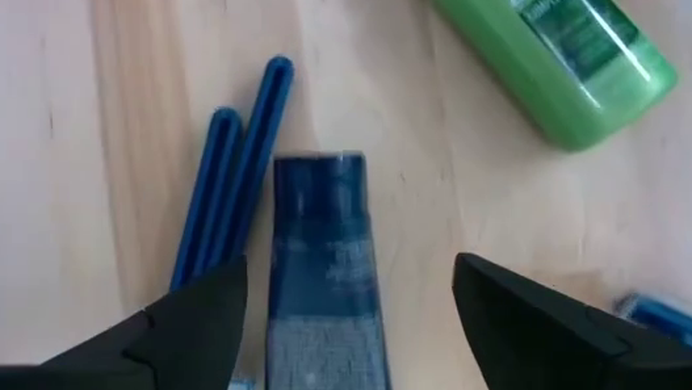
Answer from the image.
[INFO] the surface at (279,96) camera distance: 14.6cm
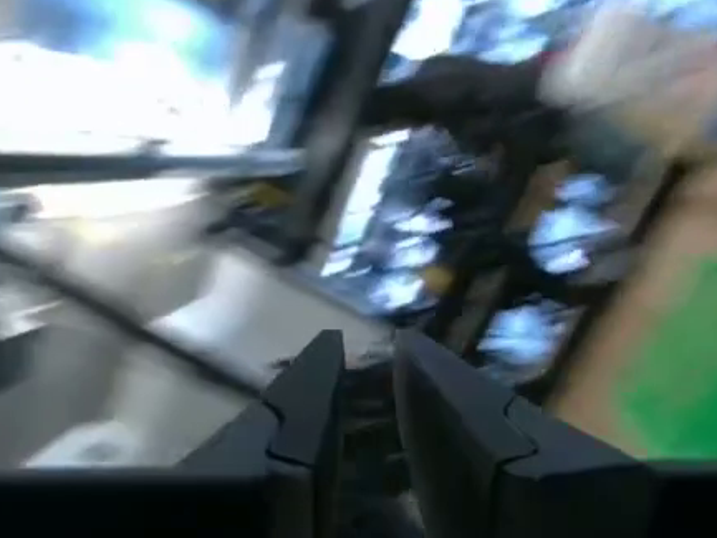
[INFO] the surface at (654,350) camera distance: 49.3cm
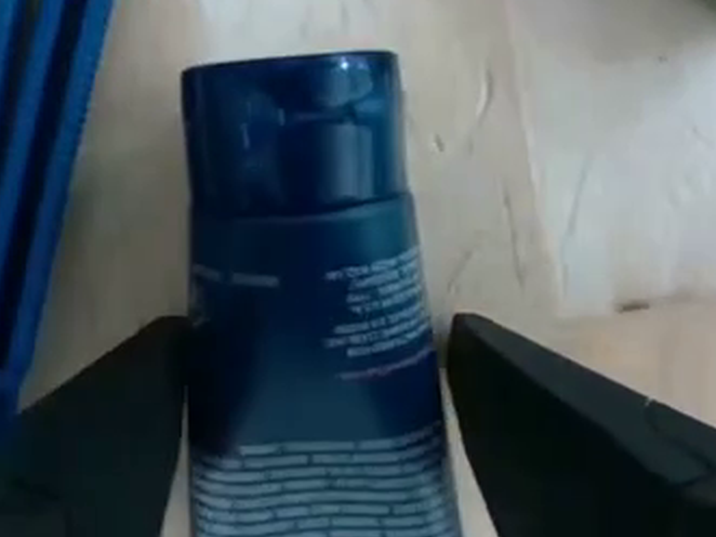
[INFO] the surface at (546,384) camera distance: 8.4cm
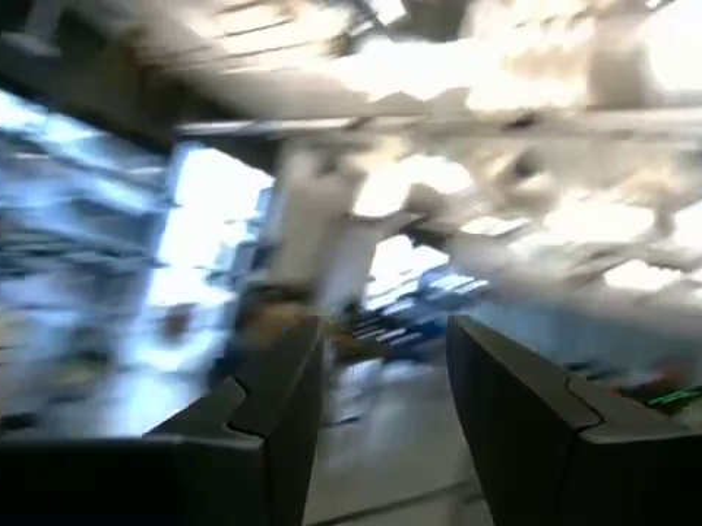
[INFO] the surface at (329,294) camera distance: 439.6cm
